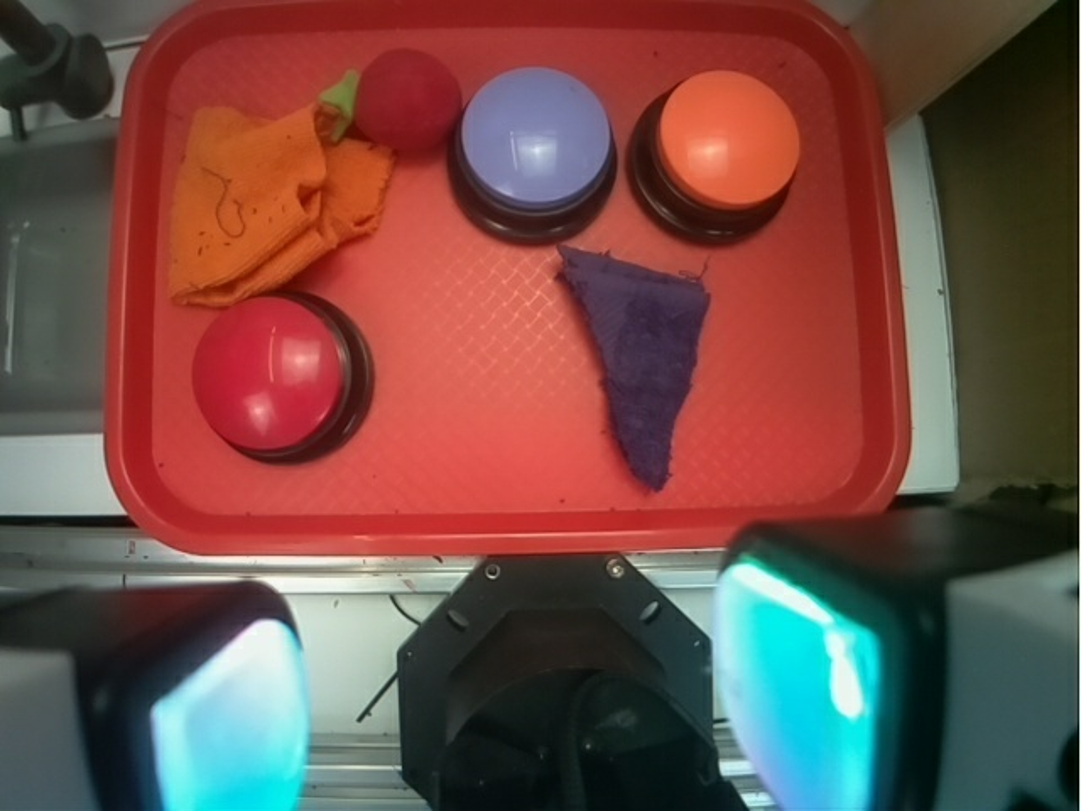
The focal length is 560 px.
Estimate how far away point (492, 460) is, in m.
0.306
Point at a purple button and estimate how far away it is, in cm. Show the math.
Location: (536, 147)
Opposite edges: (455, 144), (612, 144)
Size in the image = 612 - 455 = 157 px
Physical size ≈ 8.2 cm
Distance = focal length · physical size / size in the image = 560 · 8.2 / 157 = 29.2 cm
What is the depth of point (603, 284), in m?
0.296
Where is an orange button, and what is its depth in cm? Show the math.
Location: (727, 151)
Opposite edges: (662, 110), (796, 167)
Size in the image = √((796 - 662)² + (167 - 110)²) = 146 px
Physical size ≈ 7.6 cm
Distance = focal length · physical size / size in the image = 560 · 7.6 / 146 = 29.2 cm
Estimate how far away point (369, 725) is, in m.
0.300
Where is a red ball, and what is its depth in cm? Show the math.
Location: (407, 100)
Opposite edges: (388, 146), (427, 55)
Size in the image = √((427 - 388)² + (146 - 55)²) = 99 px
Physical size ≈ 5.2 cm
Distance = focal length · physical size / size in the image = 560 · 5.2 / 99 = 29.4 cm
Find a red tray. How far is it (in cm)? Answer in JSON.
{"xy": [509, 490], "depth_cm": 30.5}
